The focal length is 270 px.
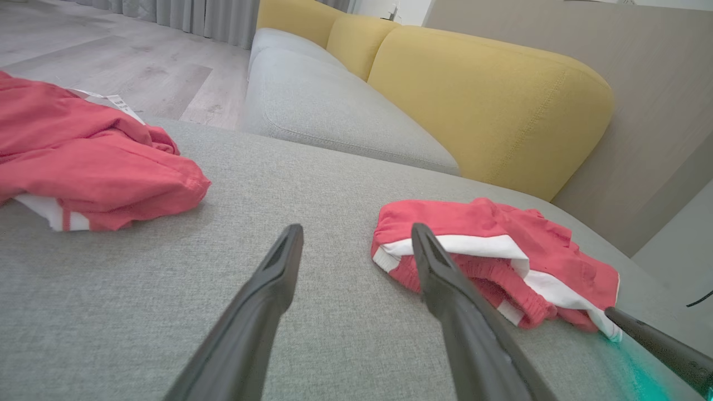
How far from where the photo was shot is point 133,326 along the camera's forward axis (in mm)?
135

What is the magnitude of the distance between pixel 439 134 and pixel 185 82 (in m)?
1.501

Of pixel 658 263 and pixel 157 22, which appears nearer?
pixel 658 263

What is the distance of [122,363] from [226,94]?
1781 mm

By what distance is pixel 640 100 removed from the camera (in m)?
0.682

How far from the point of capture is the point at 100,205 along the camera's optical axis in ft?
0.492

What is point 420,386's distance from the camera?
16.2 centimetres

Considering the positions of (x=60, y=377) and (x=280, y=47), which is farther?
(x=280, y=47)

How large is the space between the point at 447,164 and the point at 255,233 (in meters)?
0.625

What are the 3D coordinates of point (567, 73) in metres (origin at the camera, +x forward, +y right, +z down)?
(0.628, 0.503, -0.335)

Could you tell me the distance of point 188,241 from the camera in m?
0.184

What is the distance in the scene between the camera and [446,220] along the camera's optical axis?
222 mm

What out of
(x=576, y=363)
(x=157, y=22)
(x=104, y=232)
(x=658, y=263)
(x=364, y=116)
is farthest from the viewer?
(x=157, y=22)

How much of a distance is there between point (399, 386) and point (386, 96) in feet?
4.438

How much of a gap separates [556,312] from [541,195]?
0.700 meters

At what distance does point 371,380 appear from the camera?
0.155 meters

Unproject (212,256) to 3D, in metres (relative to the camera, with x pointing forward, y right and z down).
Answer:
(0.181, -0.097, 0.029)

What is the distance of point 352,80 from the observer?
3.884ft

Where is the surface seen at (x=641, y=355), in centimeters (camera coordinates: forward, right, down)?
(26.3, 29.5, 14.8)

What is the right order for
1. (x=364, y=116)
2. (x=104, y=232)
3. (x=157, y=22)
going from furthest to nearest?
(x=157, y=22), (x=364, y=116), (x=104, y=232)

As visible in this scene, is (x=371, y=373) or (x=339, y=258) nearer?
(x=371, y=373)

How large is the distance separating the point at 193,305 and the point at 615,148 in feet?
3.335

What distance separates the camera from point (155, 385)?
12.0 centimetres
